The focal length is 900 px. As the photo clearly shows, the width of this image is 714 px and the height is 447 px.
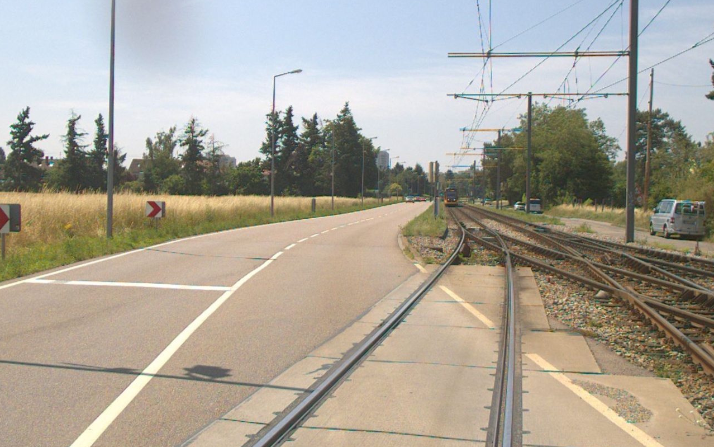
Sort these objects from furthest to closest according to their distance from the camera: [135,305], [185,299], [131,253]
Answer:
[131,253] > [185,299] > [135,305]

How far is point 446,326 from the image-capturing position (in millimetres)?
11072

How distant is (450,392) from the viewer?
24.4 ft

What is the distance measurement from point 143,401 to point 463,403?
2434 mm

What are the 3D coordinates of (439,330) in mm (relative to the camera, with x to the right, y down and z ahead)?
(967, 1206, 10785)

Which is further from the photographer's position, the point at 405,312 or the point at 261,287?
the point at 261,287

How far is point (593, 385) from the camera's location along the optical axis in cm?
778

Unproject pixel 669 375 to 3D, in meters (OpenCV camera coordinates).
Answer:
(2.83, 1.31, 8.39)

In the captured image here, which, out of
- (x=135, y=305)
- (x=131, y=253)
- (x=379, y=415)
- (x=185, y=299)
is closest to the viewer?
(x=379, y=415)

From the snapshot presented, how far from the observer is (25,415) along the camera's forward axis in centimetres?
622

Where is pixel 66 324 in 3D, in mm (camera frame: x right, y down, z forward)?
(-3348, 1115, 10298)

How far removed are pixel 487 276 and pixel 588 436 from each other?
11954 millimetres

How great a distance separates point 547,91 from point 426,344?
30.3 metres

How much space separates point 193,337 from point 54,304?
332 cm

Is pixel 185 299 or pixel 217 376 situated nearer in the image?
pixel 217 376

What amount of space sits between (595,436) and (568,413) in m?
0.61

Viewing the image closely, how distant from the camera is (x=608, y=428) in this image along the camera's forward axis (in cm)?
643

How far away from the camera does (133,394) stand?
275 inches

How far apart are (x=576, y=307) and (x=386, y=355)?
5.13 meters

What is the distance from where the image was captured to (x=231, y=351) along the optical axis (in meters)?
8.96

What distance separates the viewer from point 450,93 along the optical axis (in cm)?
3872

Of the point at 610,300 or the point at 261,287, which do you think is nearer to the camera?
the point at 261,287

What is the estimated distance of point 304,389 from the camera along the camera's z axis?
291 inches
